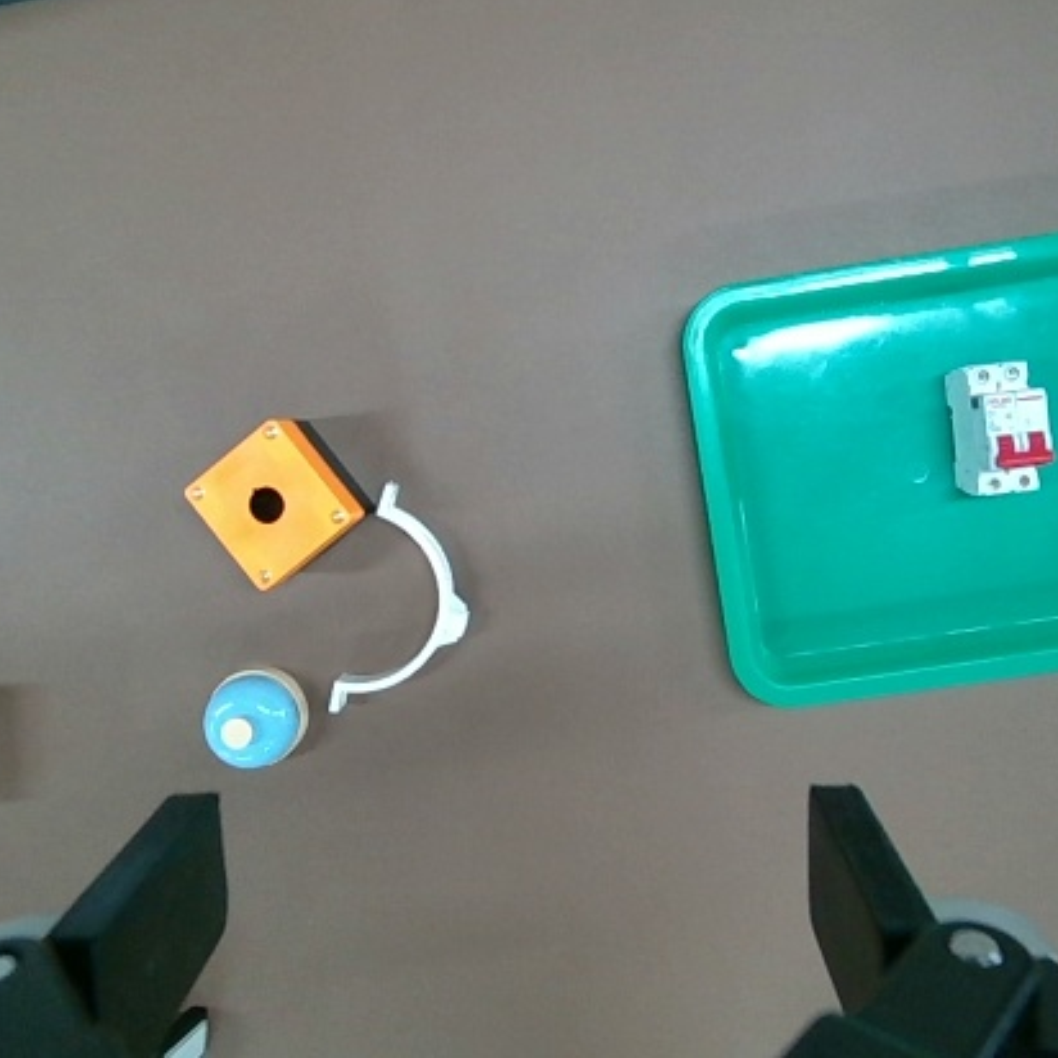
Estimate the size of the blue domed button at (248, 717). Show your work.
True span ≈ 6.3 cm
Edges: (204, 717), (306, 717)
Apparent span = 306 - 204 = 102 px
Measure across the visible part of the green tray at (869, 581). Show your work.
True span ≈ 26.4 cm
Edges: (948, 252), (1011, 676)
Apparent span = sqrt((1011 - 948)^2 + (676 - 252)^2) = 429 px
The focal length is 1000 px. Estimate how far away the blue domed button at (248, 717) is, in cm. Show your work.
Depth = focal length * true span / apparent span = 1000 * 6.3 / 102 = 61.8 cm
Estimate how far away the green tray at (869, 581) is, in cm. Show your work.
Depth = focal length * true span / apparent span = 1000 * 26.4 / 429 = 61.5 cm
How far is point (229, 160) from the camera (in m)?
0.653
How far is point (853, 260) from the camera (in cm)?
63.4
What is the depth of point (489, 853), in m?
0.656
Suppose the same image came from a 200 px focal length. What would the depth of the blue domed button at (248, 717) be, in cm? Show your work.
Depth = focal length * true span / apparent span = 200 * 6.3 / 102 = 12.4 cm
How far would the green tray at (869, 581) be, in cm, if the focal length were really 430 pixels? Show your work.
Depth = focal length * true span / apparent span = 430 * 26.4 / 429 = 26.5 cm
